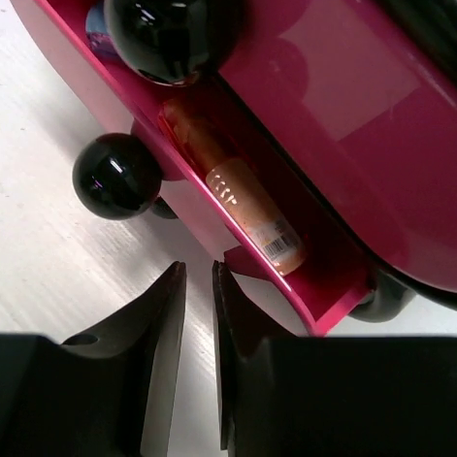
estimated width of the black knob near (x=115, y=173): 29 millimetres
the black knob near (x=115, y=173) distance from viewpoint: 126 millimetres
